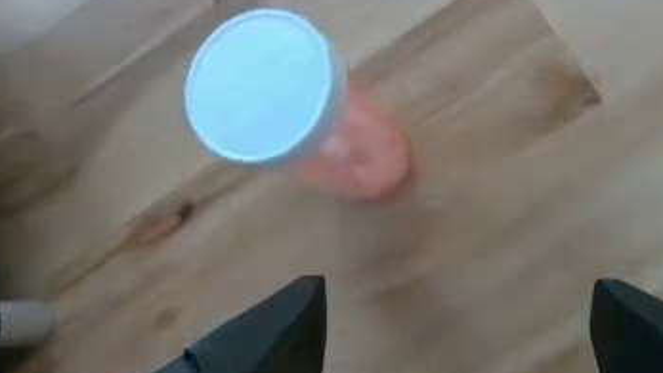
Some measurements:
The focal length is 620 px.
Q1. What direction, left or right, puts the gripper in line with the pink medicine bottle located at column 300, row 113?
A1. left

